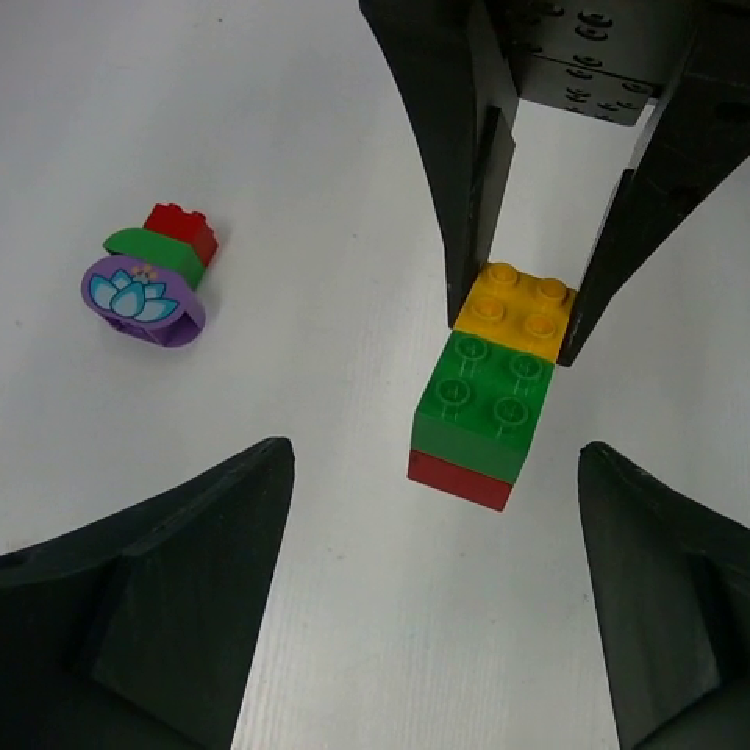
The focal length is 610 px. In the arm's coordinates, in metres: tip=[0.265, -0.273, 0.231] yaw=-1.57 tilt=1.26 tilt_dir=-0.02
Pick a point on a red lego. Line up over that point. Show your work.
Red lego: at (460, 477)
Spot straight below the gripper: (427, 480)
Error right in the picture ≈ 0.009 m
Error up in the picture ≈ 0.001 m
Picture right, in the arm's axes = (cos(yaw), sin(yaw)) = (cos(-1.57), sin(-1.57)) = (0.001, -1.000)
Picture up, in the arm's axes = (-sin(yaw), cos(yaw)) = (1.000, 0.001)
Move = error right × picture right + error up × picture up = 0.009 × (0.001, -1.000) + 0.001 × (1.000, 0.001) = (0.001, -0.009) m
New position = tip + move = (0.265, -0.273) + (0.001, -0.009) = (0.266, -0.282) m
Distance to move = √(0.001² + (-0.009)²) = 0.009 m
Lined up to begin with (within 0.02 m)? 0.009 < 0.02, so yes
